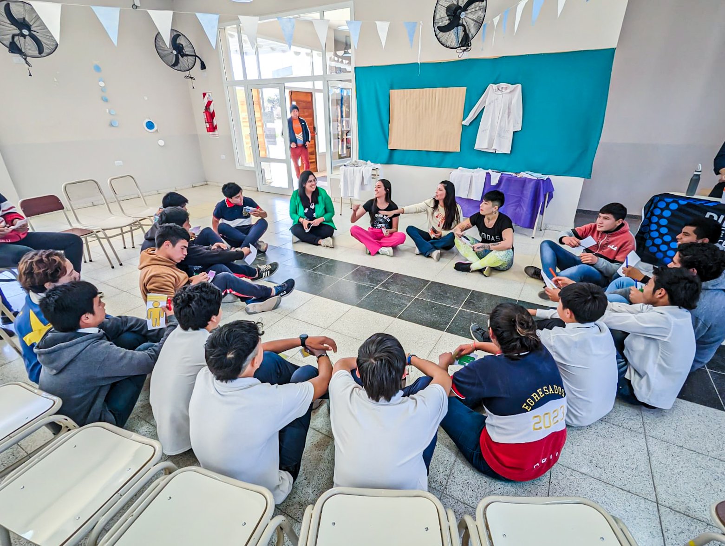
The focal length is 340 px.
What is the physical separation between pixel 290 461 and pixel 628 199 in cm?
628

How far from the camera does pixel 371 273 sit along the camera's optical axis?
3639 mm

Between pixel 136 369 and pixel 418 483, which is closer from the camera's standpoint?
pixel 418 483

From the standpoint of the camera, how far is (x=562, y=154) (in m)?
4.49

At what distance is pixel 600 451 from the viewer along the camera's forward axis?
1.66 meters

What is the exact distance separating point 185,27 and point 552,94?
6783 millimetres

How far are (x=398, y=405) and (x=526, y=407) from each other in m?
0.55

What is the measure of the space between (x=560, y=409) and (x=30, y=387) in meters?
2.20

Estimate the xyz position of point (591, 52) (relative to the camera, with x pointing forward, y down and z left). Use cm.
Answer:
(395, -254, -264)

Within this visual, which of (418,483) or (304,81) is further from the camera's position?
(304,81)

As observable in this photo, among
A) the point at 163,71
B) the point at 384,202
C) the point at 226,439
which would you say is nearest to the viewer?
the point at 226,439

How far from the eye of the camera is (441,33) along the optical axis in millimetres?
3992

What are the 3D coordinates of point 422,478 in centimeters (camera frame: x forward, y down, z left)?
(123, 74, -21)

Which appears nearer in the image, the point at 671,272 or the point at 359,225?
the point at 671,272

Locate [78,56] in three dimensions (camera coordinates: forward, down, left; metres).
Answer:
(5.62, -3.55, 4.67)

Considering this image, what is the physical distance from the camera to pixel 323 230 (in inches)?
171

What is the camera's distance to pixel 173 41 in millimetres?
5199

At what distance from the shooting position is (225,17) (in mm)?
6125

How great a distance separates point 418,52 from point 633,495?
5.39m

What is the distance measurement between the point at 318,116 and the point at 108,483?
8308 mm

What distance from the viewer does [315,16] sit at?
5586mm

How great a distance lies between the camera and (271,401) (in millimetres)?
1196

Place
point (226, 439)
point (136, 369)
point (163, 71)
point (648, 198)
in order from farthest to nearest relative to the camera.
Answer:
point (163, 71) > point (648, 198) > point (136, 369) > point (226, 439)
